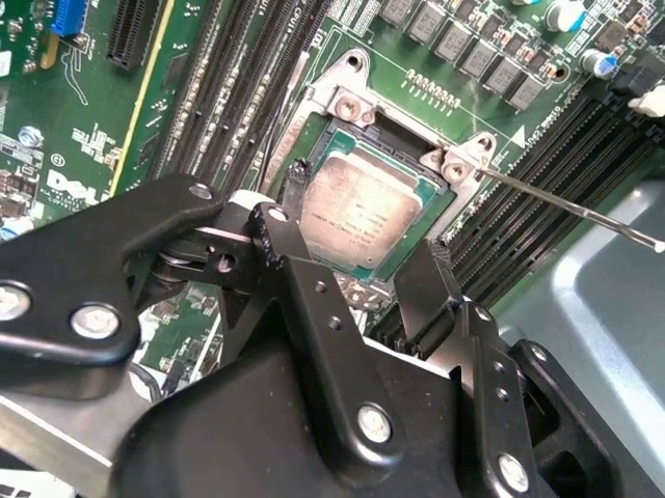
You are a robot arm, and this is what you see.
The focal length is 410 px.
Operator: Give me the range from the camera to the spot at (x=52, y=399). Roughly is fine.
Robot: about 6 cm
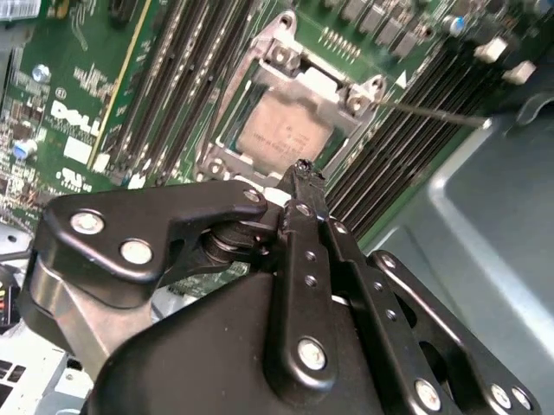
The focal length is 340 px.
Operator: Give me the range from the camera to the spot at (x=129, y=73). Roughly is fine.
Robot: about 15 cm
